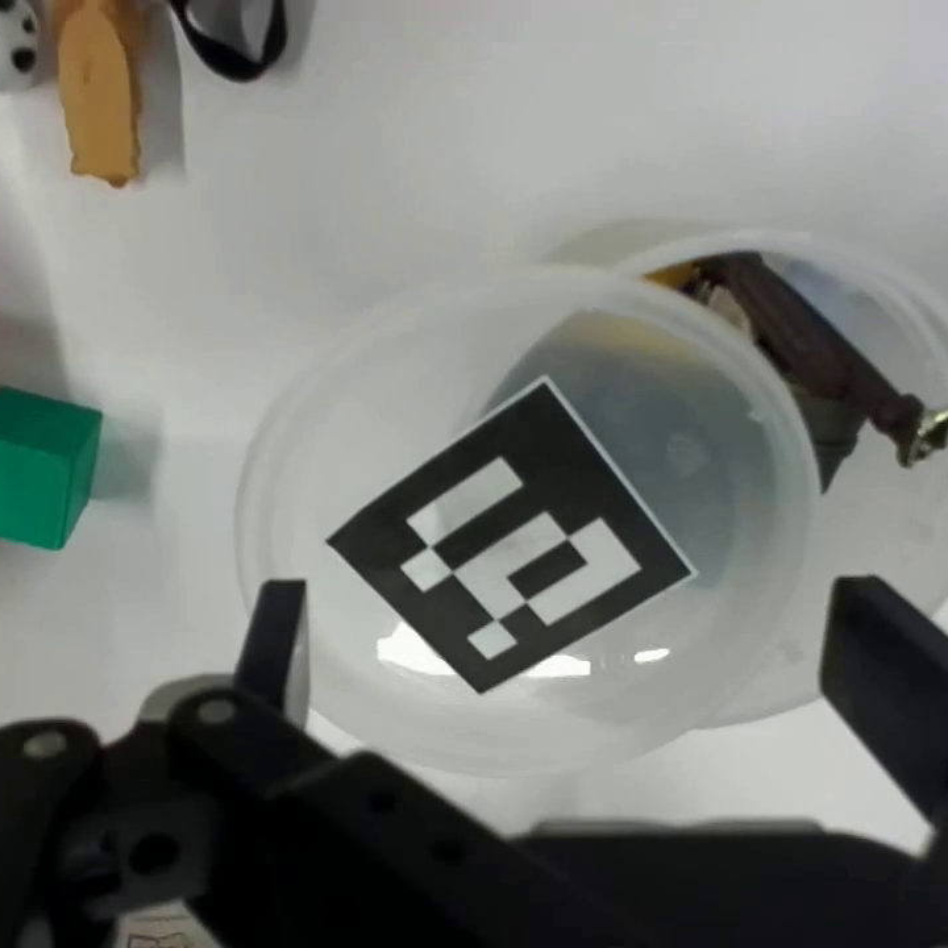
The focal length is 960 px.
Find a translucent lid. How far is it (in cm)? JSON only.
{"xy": [531, 485], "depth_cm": 20.2}
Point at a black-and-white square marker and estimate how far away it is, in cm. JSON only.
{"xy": [514, 551], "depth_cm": 21.0}
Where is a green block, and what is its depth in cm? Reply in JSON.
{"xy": [33, 436], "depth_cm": 25.1}
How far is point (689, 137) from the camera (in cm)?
23.7
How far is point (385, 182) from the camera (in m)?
0.243
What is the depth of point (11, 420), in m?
0.254
